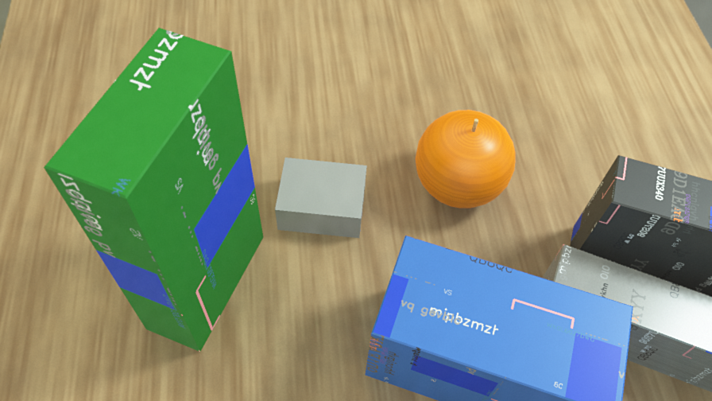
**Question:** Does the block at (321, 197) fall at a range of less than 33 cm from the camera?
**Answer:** No

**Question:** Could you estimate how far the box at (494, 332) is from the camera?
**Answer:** 33.0 cm

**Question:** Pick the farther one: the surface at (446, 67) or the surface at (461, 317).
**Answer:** The surface at (446, 67)

